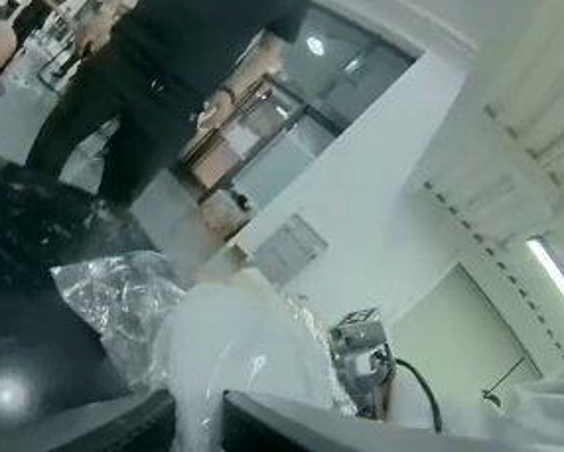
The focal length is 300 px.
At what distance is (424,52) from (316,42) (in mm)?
1922

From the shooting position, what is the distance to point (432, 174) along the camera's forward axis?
383.0 centimetres

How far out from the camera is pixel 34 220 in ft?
0.673

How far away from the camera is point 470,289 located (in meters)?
4.143

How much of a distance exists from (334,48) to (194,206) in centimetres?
387.7

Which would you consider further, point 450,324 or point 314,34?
point 314,34

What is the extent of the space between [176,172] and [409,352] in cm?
484.8

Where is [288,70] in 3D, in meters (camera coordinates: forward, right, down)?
(5.303, 0.230, -2.860)

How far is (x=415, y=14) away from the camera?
14.663ft

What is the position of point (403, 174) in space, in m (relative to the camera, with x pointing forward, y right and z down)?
(4.429, 1.782, -0.744)

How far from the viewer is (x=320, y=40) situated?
17.500ft

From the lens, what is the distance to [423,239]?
13.954ft

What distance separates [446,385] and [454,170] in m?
2.943

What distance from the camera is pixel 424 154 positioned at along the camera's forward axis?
3.183 meters

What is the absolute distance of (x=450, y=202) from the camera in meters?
4.020

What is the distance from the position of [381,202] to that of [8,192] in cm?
455.6

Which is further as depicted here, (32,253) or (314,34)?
(314,34)

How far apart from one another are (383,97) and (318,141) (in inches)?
48.56

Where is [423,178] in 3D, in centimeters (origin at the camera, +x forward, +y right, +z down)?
(382.9, 180.2, -60.0)

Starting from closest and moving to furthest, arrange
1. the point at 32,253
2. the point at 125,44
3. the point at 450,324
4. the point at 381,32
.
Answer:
1. the point at 32,253
2. the point at 125,44
3. the point at 450,324
4. the point at 381,32

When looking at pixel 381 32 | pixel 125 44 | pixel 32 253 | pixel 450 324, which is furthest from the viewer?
pixel 381 32

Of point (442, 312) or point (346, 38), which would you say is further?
point (346, 38)

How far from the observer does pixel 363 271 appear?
4288mm
